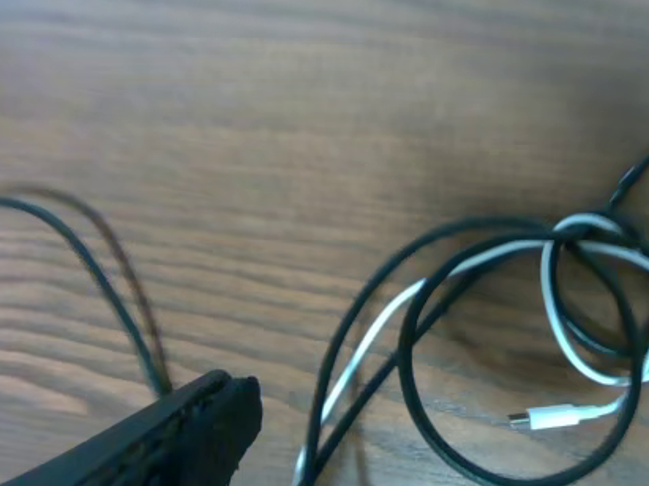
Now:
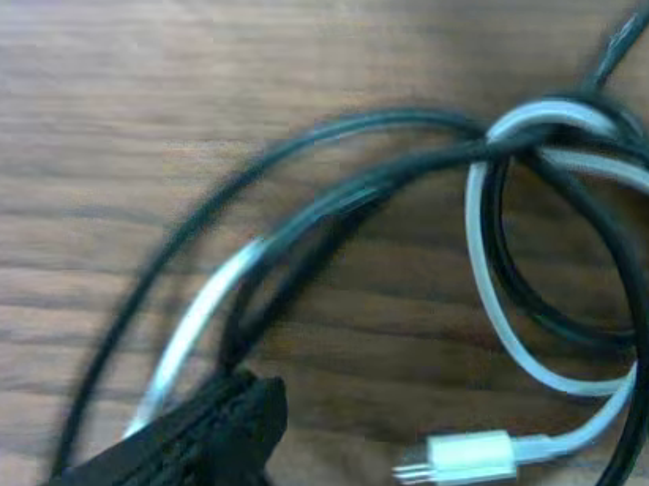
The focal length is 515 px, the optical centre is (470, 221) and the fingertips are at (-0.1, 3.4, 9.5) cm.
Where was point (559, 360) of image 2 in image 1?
[599, 366]
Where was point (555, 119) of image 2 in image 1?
[587, 224]
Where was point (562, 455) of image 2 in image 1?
[603, 416]
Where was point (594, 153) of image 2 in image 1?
[610, 244]
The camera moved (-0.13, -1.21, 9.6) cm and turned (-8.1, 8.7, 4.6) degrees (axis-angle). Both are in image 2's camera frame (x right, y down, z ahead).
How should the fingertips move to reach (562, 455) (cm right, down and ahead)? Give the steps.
Same point in image 1: (603, 416)
Lens distortion: small
Corrected for the turn = (603, 416) rotated by (8.1, -8.7, -4.6) degrees = (530, 325)
Parallax in y = 325 - 455 = -130 px
Pixels from centre = 325 - 221 = 104 px
Depth = (focal length * move down - pixels from centre * move ahead) / parallax = (515 * (-1.21) - 104 * 9.6) / (-130) = (-623.15 - 998.4) / (-130) = -1621.55 / (-130) = 12.5 cm
Right of the camera = (x - centre x) * depth / focal length = (562 - 470) * 12.5 / 515 = 2.2 cm
Down from the camera = (y - centre y) * depth / focal length = (455 - 221) * 12.5 / 515 = 5.7 cm
Offset = (right, down, depth) - fingertips = (2.2, 5.7, 12.5) - (-0.1, 3.4, 9.5) = (2.3, 2.3, 3.0) cm
Between the fingers? no
